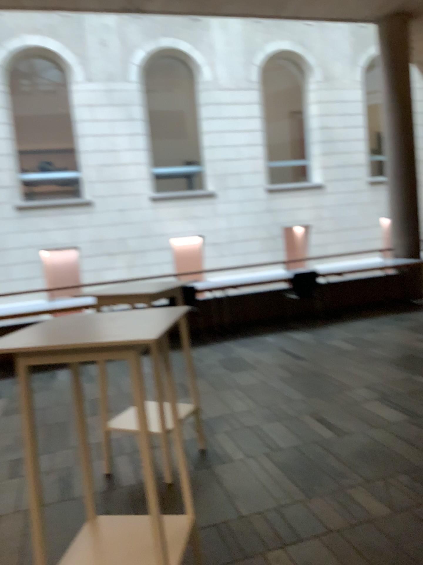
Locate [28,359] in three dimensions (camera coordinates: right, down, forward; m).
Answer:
(-0.58, 0.25, 1.51)

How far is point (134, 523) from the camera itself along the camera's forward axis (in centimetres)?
200

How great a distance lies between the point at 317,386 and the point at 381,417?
83 centimetres

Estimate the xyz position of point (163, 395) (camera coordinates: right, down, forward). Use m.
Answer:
(-0.20, 0.47, 1.97)

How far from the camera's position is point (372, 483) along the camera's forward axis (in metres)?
2.64

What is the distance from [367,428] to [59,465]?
2.14 meters

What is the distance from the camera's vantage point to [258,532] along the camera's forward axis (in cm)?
233

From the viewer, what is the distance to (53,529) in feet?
8.10

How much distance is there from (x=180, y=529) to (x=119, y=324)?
0.89 metres

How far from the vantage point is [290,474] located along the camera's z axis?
9.25 ft

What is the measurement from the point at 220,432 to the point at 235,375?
4.48ft

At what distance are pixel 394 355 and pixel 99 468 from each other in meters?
3.25

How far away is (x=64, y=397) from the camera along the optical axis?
176 inches

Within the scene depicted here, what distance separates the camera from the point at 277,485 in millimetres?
2717

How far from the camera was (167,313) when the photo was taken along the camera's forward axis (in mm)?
1784

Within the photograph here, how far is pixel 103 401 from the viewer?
2473mm

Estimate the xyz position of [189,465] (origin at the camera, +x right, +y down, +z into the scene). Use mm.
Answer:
(-146, 1178, 3037)
